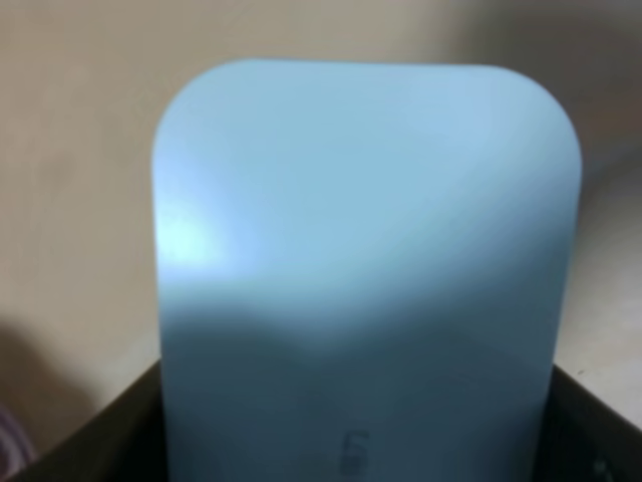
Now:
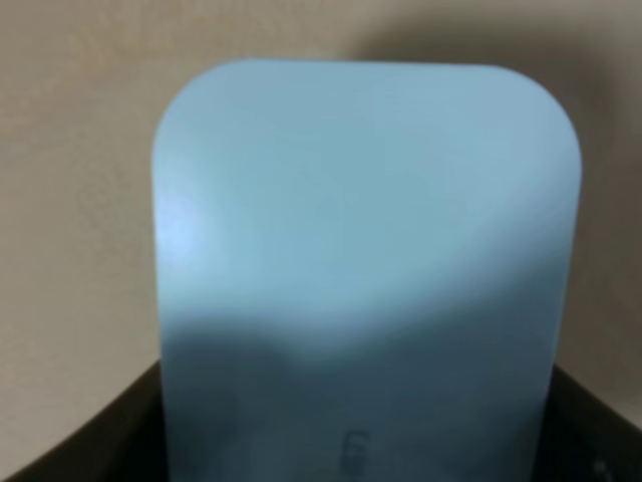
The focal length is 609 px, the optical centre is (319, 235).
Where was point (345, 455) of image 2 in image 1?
moved
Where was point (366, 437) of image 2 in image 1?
moved
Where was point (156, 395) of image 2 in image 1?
on the gripper
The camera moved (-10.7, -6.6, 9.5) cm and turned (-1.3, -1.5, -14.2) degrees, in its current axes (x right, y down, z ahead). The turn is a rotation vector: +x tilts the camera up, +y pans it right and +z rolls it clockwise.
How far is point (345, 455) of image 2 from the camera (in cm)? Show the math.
Match in image 1: it moved, so can't triangulate
Estimated depth ≈ 8.9 cm
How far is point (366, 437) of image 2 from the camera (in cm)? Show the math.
Match in image 1: it moved, so can't triangulate
Estimated depth ≈ 8.8 cm
